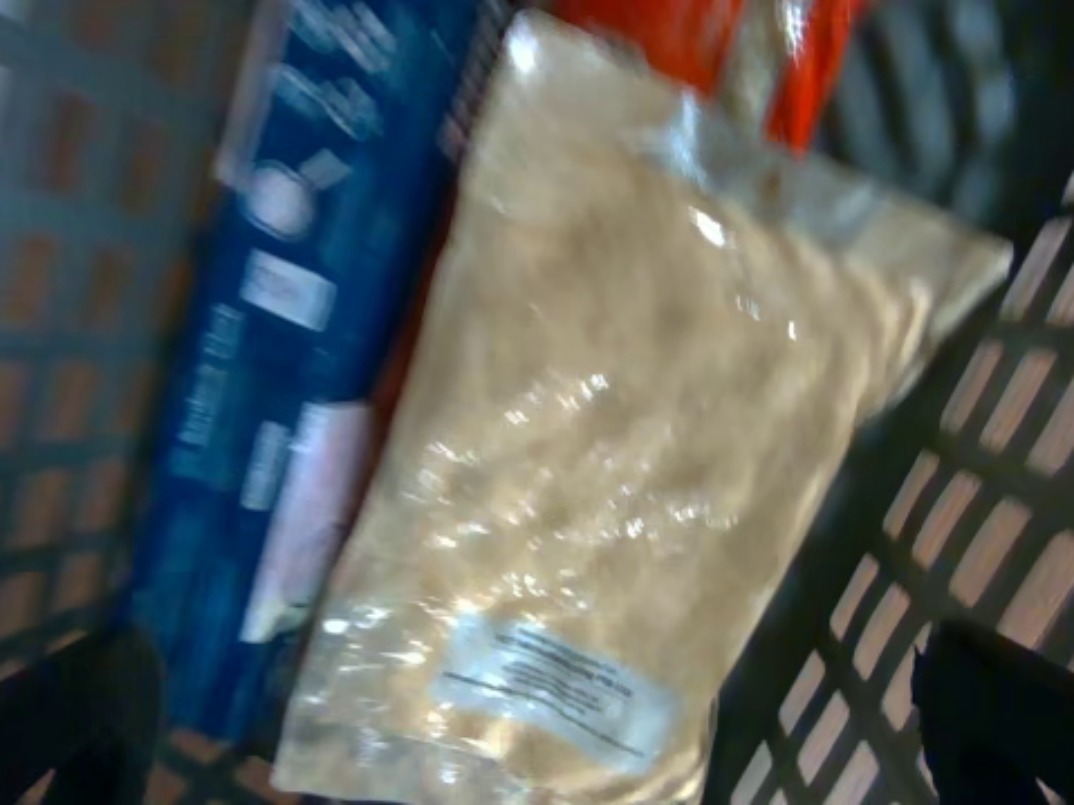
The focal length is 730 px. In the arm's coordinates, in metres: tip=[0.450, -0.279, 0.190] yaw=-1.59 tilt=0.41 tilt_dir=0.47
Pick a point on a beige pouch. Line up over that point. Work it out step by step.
Beige pouch: pixel (700, 299)
Spot straight below the gripper: (652, 470)
Error right in the image ≈ 0.014 m
Error up in the image ≈ 0.053 m
Image right, in the arm's axes = (cos(yaw), sin(yaw)) = (cos(-1.59), sin(-1.59)) = (-0.019, -1.000)
Image up, in the arm's axes = (-sin(yaw), cos(yaw)) = (1.000, -0.019)
Move = error right * image right + error up * image up = 0.014 * (-0.019, -1.000) + 0.053 * (1.000, -0.019) = (0.053, -0.015) m
New position = tip + move = (0.450, -0.279) + (0.053, -0.015) = (0.503, -0.294) m
Distance to move = sqrt(0.053^2 + (-0.015)^2) = 0.055 m
Lined up before the move (within 0.02 m)? 0.055 >= 0.02, so no
